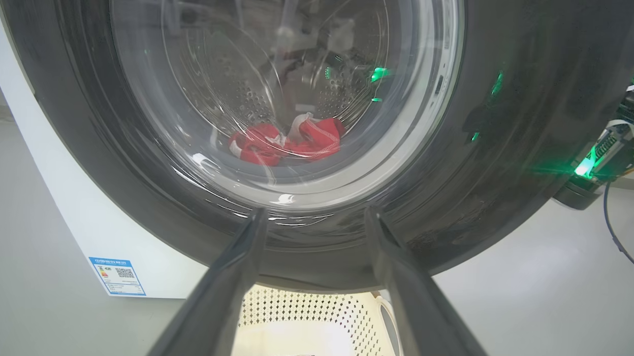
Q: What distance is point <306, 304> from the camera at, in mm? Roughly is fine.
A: I'd estimate 465 millimeters.
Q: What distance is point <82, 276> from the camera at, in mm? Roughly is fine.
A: I'd estimate 498 millimeters.
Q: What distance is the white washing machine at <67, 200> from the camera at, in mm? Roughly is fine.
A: I'd estimate 324 millimeters.
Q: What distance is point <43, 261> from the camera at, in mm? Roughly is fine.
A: I'd estimate 507 millimeters.
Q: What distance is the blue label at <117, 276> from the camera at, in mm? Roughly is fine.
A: I'd estimate 422 millimeters.
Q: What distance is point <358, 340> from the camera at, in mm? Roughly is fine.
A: I'd estimate 442 millimeters.
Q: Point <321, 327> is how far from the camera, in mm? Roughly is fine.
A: The camera is 478 millimeters from point <321, 327>.
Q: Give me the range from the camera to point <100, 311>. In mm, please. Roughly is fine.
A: Its depth is about 449 millimeters.
